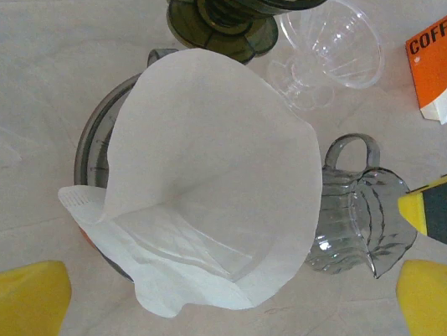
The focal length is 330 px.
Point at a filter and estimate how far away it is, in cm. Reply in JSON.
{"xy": [211, 179], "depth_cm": 19.3}
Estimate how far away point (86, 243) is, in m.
0.27
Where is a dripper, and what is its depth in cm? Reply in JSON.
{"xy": [94, 141], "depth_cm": 13.0}
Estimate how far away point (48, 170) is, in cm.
26.9
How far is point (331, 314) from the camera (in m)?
0.34
